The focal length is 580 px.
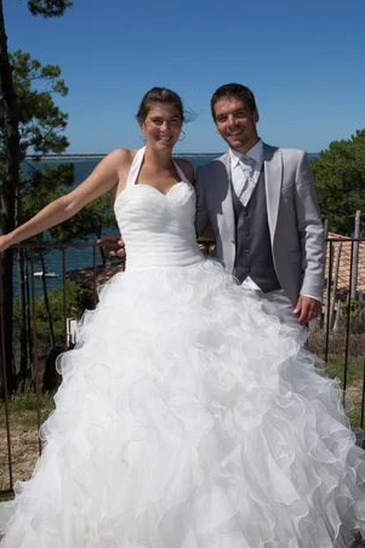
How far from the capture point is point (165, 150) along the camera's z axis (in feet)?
8.57

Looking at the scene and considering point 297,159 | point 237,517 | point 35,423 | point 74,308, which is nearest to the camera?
point 237,517

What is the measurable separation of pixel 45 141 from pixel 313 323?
825 centimetres

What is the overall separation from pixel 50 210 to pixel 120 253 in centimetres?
51

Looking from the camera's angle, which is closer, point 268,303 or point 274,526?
point 274,526

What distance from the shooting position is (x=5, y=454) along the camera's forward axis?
459 cm

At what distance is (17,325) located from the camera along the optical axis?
20.3 metres

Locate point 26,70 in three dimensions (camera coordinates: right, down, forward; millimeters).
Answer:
(-3809, -4938, 14195)

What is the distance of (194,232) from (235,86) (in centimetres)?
65

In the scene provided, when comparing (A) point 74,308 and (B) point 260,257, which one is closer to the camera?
(B) point 260,257

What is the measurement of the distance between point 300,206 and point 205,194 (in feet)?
1.42

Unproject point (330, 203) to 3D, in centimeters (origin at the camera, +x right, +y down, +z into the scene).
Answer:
(737, -353, 2938)

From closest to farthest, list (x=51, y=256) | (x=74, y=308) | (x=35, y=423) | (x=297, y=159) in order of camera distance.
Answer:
(x=297, y=159)
(x=35, y=423)
(x=74, y=308)
(x=51, y=256)

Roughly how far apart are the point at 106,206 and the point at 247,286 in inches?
730

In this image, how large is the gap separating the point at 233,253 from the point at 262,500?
116 centimetres

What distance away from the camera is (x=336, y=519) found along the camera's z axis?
2080 mm

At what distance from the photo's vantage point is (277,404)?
2.12m

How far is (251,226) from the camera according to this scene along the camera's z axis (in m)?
2.65

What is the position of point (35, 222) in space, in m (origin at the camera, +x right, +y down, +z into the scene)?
(-0.66, -0.23, 2.62)

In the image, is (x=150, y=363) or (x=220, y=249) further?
(x=220, y=249)

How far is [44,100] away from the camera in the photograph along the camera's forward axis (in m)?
13.4

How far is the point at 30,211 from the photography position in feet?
52.7

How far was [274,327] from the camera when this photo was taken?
244cm
